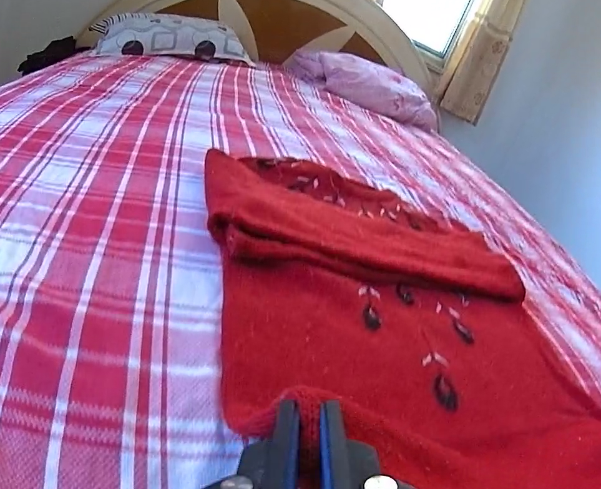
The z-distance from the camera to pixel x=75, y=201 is 0.330 meters.
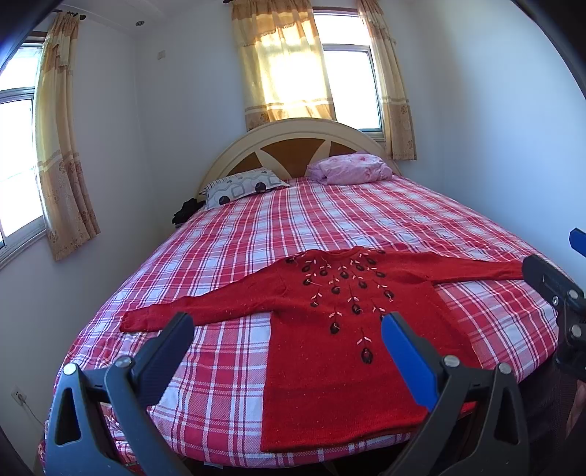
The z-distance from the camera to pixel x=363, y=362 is 0.306 meters.
